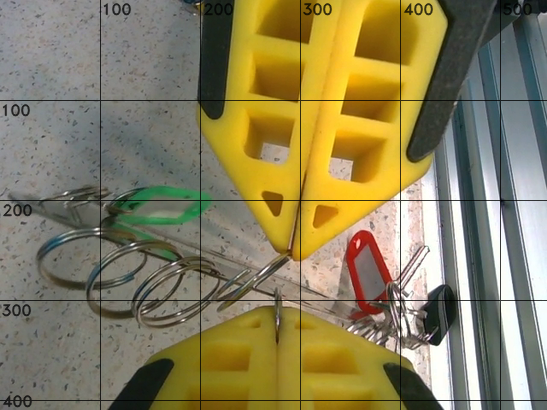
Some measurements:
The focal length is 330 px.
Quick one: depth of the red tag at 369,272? Estimated at 177 millimeters.
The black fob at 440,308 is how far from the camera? Roughly 176 millimeters from the viewpoint.
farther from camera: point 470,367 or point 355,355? It's point 470,367.
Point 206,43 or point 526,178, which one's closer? I'd say point 206,43.
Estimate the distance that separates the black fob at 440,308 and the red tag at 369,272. It's about 43 millimeters.
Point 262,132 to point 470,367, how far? It's about 170 millimeters.
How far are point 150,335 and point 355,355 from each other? Around 139 millimeters.
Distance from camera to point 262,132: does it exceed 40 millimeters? yes
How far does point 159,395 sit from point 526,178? Somewhere around 238 millimeters.
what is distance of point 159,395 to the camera Around 54 millimeters.
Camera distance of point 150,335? 173 millimeters, roughly.
